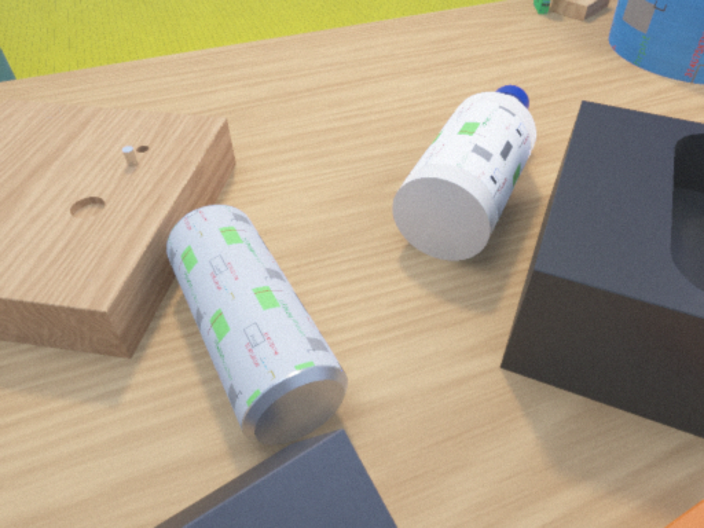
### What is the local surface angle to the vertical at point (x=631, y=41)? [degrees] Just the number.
4

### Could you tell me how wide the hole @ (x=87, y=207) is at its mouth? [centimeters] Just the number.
2.0

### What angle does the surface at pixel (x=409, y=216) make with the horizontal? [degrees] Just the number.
90

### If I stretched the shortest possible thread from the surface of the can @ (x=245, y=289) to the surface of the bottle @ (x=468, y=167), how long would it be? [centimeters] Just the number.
8.3

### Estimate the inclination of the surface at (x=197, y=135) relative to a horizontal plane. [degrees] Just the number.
0

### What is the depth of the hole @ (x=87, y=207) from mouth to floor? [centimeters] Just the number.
0.6

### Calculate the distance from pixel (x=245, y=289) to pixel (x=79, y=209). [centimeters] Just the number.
14.4

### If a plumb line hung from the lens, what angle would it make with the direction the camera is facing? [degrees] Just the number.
44

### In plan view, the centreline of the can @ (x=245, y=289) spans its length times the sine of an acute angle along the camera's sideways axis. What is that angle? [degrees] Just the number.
28

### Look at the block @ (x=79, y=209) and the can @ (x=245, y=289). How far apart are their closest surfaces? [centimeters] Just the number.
0.5

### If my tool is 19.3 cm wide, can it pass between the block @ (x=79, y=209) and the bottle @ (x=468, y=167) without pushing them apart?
no

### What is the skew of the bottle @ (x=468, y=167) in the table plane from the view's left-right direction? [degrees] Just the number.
63

